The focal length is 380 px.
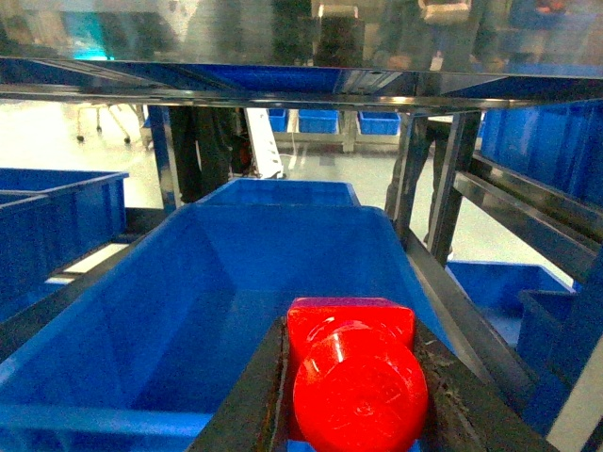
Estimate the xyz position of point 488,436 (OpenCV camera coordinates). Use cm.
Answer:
(3.0, 3.3, 6.1)

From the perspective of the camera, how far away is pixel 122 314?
1.320ft

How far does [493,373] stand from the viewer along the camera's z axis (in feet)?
1.796

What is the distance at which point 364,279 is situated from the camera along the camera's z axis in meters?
0.644

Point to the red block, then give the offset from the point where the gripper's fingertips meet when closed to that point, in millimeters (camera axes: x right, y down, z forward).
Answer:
(356,372), offset (0, 3, -30)

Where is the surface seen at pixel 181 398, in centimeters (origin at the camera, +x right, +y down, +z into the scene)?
(-15.0, 19.6, 45.1)

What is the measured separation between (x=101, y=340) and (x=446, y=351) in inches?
14.64

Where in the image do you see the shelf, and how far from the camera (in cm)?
(445,188), 97.9 cm

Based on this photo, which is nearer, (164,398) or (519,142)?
(164,398)

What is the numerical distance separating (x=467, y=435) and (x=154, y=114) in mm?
1068

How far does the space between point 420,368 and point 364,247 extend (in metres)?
0.561

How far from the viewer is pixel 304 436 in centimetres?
7.3

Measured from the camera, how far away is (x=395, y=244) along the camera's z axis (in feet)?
1.669

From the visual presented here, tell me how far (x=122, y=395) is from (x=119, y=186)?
2.694ft

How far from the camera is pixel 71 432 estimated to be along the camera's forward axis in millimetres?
230

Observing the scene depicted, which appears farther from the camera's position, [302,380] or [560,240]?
[560,240]

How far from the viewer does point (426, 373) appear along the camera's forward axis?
3.08 inches

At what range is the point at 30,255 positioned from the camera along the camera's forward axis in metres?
0.725

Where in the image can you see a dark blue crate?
[217,282]

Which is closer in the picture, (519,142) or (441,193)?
(519,142)
